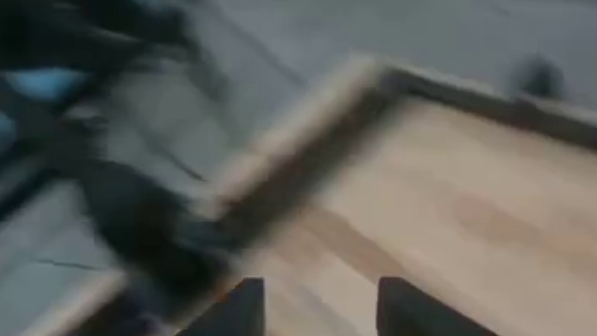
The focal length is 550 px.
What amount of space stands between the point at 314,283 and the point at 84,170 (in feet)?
0.848

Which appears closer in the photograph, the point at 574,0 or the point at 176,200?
the point at 176,200

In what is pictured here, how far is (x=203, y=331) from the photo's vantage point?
0.077m

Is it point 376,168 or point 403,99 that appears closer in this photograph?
point 376,168

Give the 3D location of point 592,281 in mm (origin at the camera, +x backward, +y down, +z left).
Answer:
(-425, 88, -227)

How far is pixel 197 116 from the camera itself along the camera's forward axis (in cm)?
299.9

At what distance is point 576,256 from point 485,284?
7.4 cm

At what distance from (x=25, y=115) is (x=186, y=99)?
273.6cm

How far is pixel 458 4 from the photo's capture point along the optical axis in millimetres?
2652

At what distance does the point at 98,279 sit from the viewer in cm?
72.3

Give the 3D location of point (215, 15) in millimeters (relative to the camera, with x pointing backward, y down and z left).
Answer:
(-4128, -1132, 628)

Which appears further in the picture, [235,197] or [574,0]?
[574,0]

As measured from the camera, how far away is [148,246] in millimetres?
583

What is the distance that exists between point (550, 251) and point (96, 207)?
420 millimetres

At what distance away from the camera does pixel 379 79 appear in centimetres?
73.7

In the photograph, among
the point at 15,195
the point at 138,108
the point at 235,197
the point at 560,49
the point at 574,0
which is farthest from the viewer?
the point at 138,108

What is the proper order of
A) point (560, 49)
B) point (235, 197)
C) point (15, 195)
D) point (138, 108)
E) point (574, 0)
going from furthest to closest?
1. point (138, 108)
2. point (574, 0)
3. point (560, 49)
4. point (15, 195)
5. point (235, 197)

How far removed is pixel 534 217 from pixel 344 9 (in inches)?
112.10

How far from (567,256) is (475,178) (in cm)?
13.2

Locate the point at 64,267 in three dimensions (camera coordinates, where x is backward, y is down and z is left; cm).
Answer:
(-252.6, 47.8, 112.5)

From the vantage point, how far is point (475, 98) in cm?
62.9

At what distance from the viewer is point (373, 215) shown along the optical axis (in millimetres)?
586

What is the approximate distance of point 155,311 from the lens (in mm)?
597
